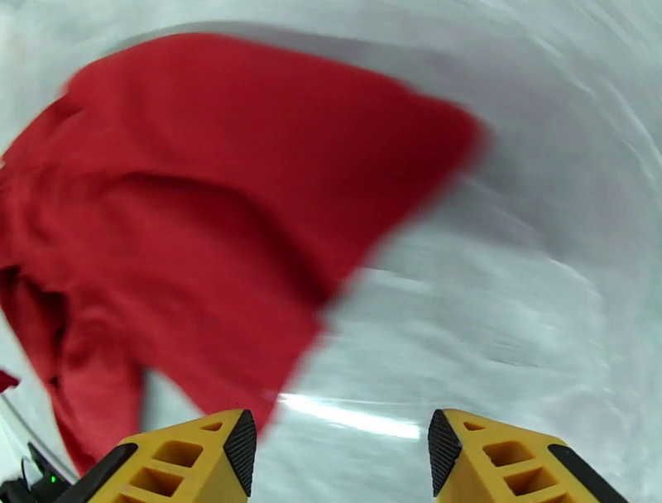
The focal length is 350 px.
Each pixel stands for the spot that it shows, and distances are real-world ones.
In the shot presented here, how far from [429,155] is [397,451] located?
15.5cm

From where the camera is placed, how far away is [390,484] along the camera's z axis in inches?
6.80

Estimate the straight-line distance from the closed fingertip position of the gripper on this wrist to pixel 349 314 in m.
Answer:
0.078

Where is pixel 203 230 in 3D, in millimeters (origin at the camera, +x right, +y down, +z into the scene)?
(-67, -11, 162)

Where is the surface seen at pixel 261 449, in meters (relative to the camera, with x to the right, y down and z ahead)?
(-0.050, 0.122, 0.187)

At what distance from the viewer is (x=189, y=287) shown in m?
0.174

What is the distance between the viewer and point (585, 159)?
13.2cm

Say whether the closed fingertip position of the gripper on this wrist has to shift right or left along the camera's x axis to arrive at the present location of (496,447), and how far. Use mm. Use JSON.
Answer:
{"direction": "right", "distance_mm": 35}

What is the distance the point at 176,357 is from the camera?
0.599 ft

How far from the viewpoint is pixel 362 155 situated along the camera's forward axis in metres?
0.150

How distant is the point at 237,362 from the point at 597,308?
194 millimetres

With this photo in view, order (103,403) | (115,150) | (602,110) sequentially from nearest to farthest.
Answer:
(602,110) < (115,150) < (103,403)

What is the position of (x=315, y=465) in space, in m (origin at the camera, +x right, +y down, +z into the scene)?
(-0.016, 0.128, 0.181)

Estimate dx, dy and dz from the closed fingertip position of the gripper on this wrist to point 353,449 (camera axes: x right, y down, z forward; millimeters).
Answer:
(5, 62, 84)

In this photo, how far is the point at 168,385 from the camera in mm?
196

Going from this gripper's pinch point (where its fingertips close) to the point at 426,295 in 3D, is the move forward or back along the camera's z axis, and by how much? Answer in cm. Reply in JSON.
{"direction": "forward", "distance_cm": 6.7}

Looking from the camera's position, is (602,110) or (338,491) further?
(338,491)

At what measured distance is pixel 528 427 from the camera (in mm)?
152

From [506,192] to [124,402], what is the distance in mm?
268

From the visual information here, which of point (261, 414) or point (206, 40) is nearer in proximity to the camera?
point (206, 40)

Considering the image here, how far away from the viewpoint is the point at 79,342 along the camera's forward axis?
18.6cm

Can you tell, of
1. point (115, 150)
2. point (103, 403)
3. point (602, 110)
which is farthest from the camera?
point (103, 403)

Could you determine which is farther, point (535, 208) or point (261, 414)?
point (261, 414)

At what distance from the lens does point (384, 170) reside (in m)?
0.151

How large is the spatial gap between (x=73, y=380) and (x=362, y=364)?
0.702ft

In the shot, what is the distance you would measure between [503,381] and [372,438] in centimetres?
7.6

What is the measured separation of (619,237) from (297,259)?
0.165 metres
